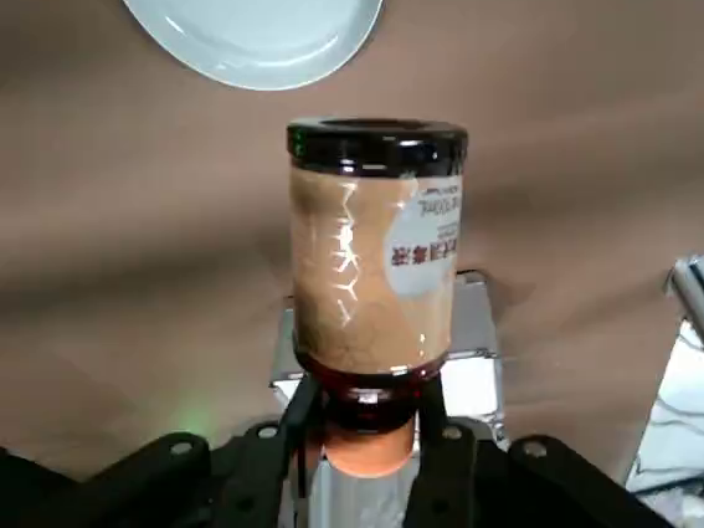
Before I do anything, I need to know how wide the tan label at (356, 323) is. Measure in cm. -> 4.1 cm
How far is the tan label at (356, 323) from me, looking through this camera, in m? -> 0.116 m
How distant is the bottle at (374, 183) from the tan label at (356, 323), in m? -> 0.035 m
